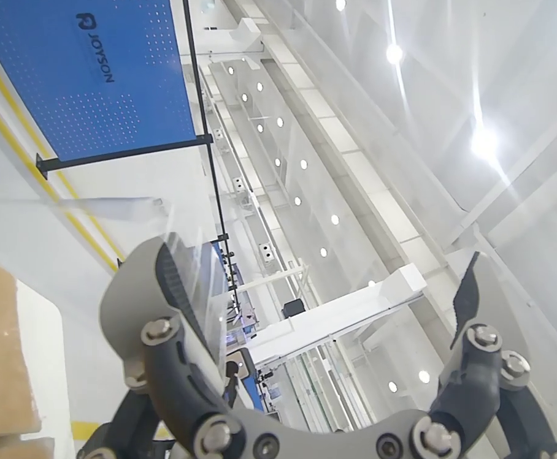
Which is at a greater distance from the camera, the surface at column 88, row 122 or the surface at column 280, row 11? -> The surface at column 280, row 11 is farther.
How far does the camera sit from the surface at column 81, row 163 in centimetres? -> Close to 228 cm.
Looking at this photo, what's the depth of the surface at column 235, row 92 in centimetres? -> The surface at column 235, row 92 sits about 1242 cm away.
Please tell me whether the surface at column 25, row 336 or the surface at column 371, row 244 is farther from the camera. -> The surface at column 371, row 244 lies farther out.
